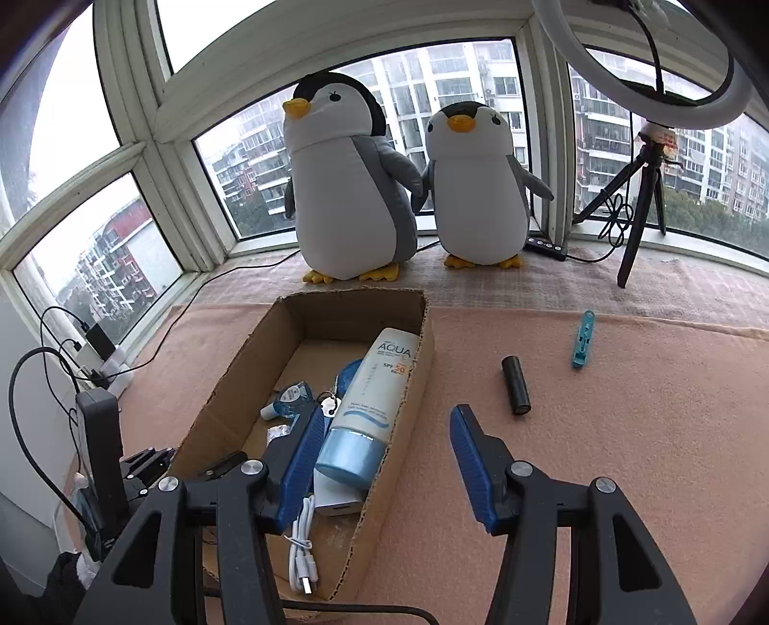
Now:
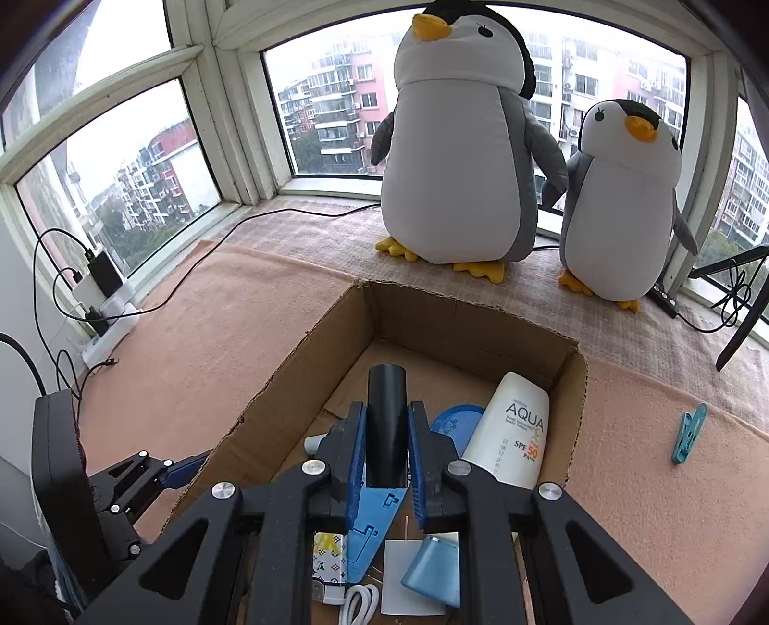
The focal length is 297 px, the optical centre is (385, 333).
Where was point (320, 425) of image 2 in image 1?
[271, 400]
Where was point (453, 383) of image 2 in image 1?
[358, 352]
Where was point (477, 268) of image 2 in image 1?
[377, 274]
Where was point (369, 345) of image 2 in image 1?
[300, 344]
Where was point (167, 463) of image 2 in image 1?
[168, 449]
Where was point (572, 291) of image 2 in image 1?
[457, 268]
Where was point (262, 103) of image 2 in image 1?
[201, 183]
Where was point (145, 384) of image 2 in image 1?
[147, 417]
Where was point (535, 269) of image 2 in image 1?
[425, 262]
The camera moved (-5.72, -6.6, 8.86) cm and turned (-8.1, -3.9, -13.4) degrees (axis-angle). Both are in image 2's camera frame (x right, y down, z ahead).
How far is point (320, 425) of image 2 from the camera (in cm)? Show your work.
Match in image 1: (271, 400)
Lens distortion: too large to triangulate
Depth ≈ 21.2 cm
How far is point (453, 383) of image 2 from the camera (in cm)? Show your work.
Match in image 1: (358, 352)
Lens distortion: small
Without the rotation = (358, 352) rotated by (8.1, 3.9, 13.4) degrees = (379, 306)
Shift in y = 306 - 383 = -77 px
Pixels from centre = 306 - 333 = -27 px
Depth = (focal length · move down - pixels from centre · move ahead) / shift = (297 · (-6.6) - (-27) · 8.86) / (-77) = (-1960.2 - (-239.22)) / (-77) = -1720.98 / (-77) = 22.4 cm
